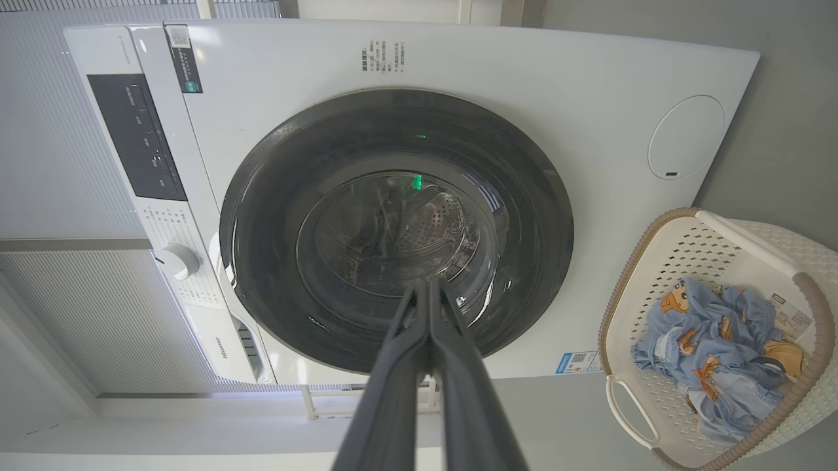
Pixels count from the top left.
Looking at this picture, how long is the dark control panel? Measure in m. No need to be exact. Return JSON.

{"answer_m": 0.14}

